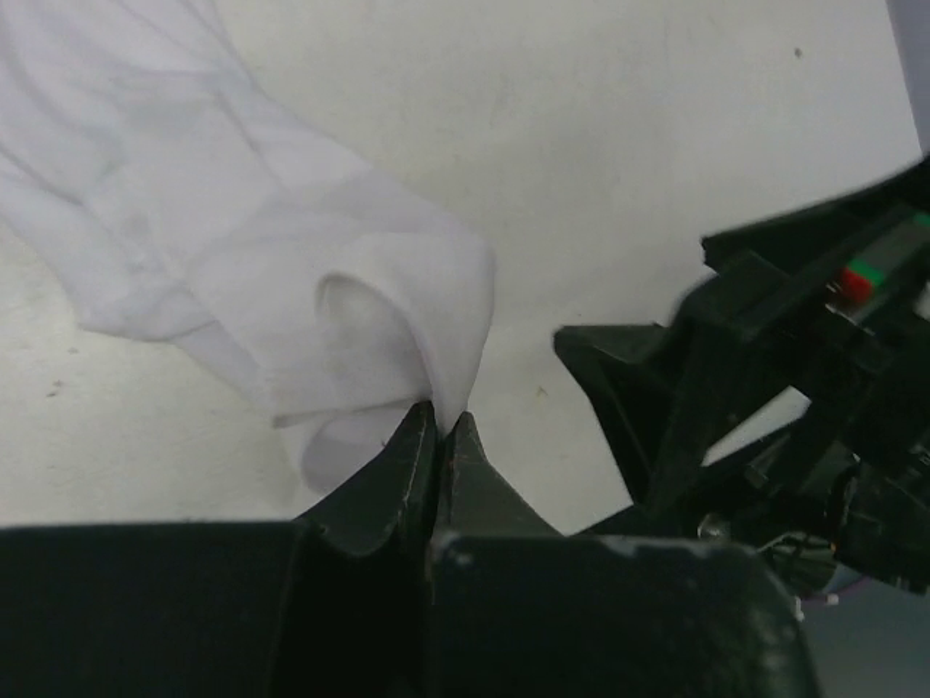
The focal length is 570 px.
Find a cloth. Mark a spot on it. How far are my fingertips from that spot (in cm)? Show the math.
Where the fingertips would meet: at (442, 421), depth ≈ 14.9 cm
Cloth: at (198, 221), depth ≈ 32.0 cm
Ahead = object depth - fingertip depth = 32.0 - 14.9 = 17.1 cm
Right of the fingertips ≈ -14.4 cm
Down from the fingertips ≈ -9.2 cm
Straight-line distance = sqrt(ahead^2 + right^2 + down^2) = sqrt(17.1^2 + (-14.4)^2 + (-9.2)^2) = 24.2 cm
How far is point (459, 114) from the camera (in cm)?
37.7
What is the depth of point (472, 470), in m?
0.10
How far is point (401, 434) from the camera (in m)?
0.12
